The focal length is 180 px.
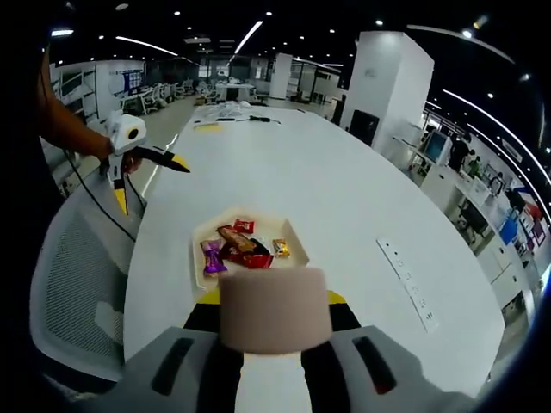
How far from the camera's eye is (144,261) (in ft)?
0.93

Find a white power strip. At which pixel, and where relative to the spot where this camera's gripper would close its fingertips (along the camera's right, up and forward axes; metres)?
[411, 283], offset (0.328, -0.128, 0.194)

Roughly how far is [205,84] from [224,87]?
1439 mm

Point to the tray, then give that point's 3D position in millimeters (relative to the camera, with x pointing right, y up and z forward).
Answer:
(294, 236), at (41, -55, 360)

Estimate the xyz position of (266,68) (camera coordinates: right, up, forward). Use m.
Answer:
(-0.264, 5.304, 5.368)

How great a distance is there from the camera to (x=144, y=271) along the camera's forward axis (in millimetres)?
267

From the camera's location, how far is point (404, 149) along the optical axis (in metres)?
2.52

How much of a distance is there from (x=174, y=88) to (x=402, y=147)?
7303 millimetres

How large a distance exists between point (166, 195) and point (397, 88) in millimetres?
3022

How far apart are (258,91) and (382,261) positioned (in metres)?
6.87

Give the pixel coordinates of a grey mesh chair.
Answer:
[77,276]

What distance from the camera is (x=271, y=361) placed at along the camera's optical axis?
198 mm

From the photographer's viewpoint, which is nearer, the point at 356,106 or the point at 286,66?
the point at 356,106

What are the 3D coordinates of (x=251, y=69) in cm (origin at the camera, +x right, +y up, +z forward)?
(-80.9, 521.9, 530.1)

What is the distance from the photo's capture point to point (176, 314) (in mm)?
228

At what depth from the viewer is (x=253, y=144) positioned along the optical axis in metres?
0.76

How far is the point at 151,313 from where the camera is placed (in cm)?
21.4

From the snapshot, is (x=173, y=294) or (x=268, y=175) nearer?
(x=173, y=294)

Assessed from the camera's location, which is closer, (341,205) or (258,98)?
(341,205)

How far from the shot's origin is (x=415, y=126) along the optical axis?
5.573 feet
